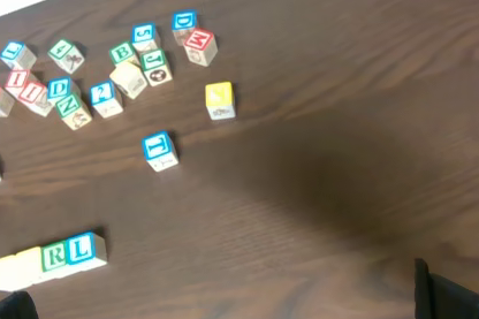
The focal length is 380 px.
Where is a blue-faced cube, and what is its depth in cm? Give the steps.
Position in the image: (159, 151)
Endpoints: (153, 135), (166, 169)
Size in pixels = √((166 − 153)² + (169 − 135)²) = 36 px
Actual size ≈ 4.1 cm
Depth = focal length × actual size / size in pixels = 380 × 4.1 / 36 = 43.3 cm
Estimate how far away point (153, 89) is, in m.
0.489
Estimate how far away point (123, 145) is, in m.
0.465
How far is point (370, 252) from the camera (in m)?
0.363
